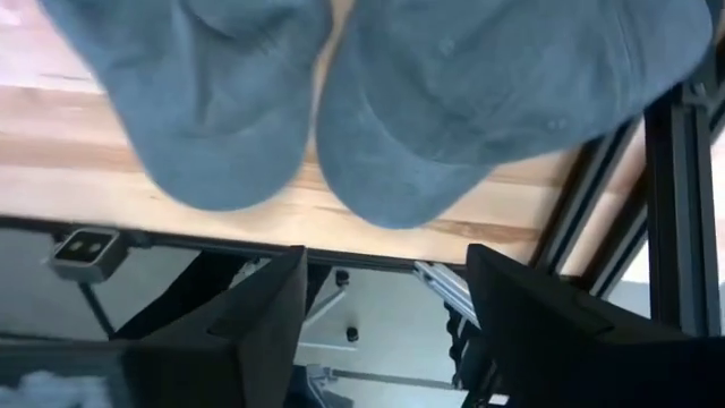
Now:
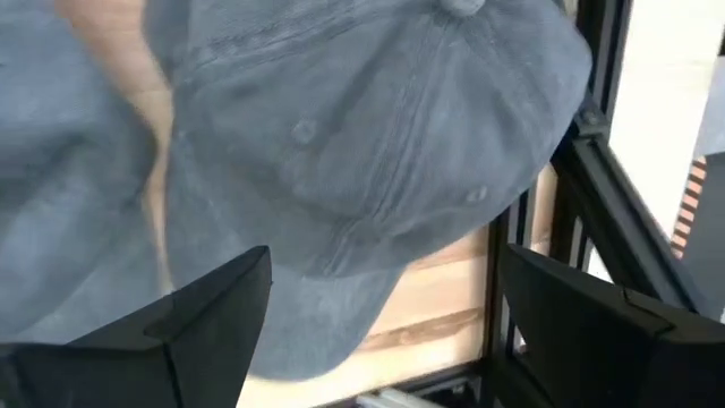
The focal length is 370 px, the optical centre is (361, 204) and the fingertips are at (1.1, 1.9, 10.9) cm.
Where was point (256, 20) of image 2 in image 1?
out of view
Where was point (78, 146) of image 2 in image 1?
[289, 18]
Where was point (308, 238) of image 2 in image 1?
[423, 124]
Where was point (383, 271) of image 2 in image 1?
[469, 166]
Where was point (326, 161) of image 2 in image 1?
[454, 70]
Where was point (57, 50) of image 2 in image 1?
out of view
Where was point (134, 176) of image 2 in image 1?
[315, 47]
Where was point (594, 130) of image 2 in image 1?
[697, 101]
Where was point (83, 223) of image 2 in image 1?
[278, 74]
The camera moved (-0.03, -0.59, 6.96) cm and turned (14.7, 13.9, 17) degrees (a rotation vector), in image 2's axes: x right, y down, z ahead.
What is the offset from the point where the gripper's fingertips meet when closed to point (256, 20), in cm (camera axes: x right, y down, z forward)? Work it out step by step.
In image 1: out of view, so can't triangulate
Depth: about 14.8 cm
Right of the camera = (x - centre x) * depth / focal length = (256 - 361) * 14.8 / 370 = -4.2 cm
Down from the camera = (y - centre y) * depth / focal length = (20 - 204) * 14.8 / 370 = -7.4 cm
Offset = (right, down, depth) - fingertips = (-4.2, -7.4, 14.8) - (1.1, 1.9, 10.9) = (-5.3, -9.3, 3.9) cm
Is that point where the fingertips would close? no
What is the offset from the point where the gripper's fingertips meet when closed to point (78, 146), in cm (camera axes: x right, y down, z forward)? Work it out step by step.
In image 1: (289, 18)
Lens distortion: small
Corrected for the turn = (289, 18) rotated by (-14.7, -13.9, -17) degrees = (161, 155)
Disparity in x = 161 - 78 = 83 px
Pixels from centre = 161 - 361 = -200 px
Depth = (focal length * move right - pixels from centre * move ahead) / disparity = (370 * (-0.03) - (-200) * 6.96) / 83 = (-11.1 - (-1392)) / 83 = 1380.9 / 83 = 16.6 cm
Right of the camera: about -12.9 cm
Down from the camera: about -2.6 cm
Offset = (right, down, depth) - fingertips = (-12.9, -2.6, 16.6) - (1.1, 1.9, 10.9) = (-14.0, -4.5, 5.7) cm
Is that point where the fingertips would close? no
